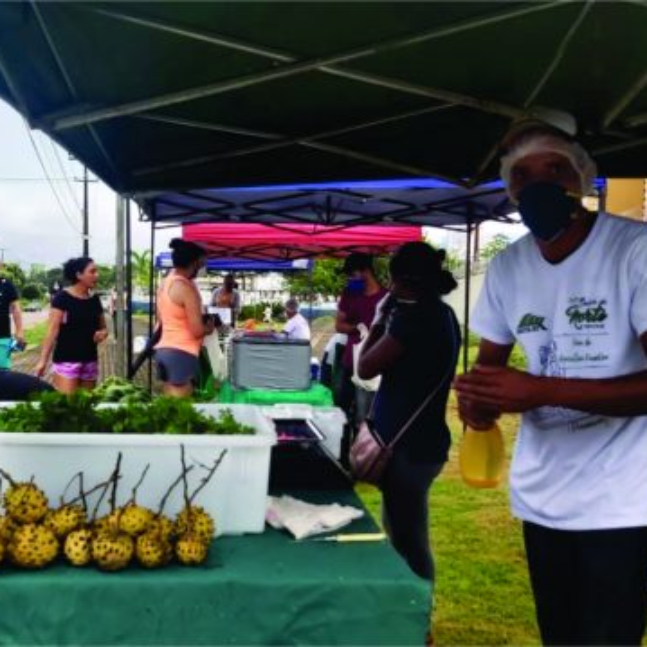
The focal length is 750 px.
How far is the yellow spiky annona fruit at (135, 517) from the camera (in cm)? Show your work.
Opposite edges: (118, 519), (153, 519)
Actual size ≈ 8.7 cm
Size in the image = 153 - 118 = 35 px
Distance = focal length × actual size / size in the image = 750 × 8.7 / 35 = 186.4 cm
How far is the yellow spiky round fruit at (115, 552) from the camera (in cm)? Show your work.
Opposite edges: (91, 552), (134, 552)
Actual size ≈ 10.4 cm
Size in the image = 134 - 91 = 43 px
Distance = focal length × actual size / size in the image = 750 × 10.4 / 43 = 181.4 cm
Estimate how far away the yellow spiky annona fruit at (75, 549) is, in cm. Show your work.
Opposite edges: (80, 528), (80, 566)
Actual size ≈ 9.5 cm
Size in the image = 566 - 528 = 38 px
Distance = focal length × actual size / size in the image = 750 × 9.5 / 38 = 187.5 cm
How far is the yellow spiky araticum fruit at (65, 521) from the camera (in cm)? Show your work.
Opposite edges: (50, 528), (83, 509)
Actual size ≈ 9.9 cm
Size in the image = √((83 - 50)² + (528 - 509)²) = 38 px
Distance = focal length × actual size / size in the image = 750 × 9.9 / 38 = 195.4 cm
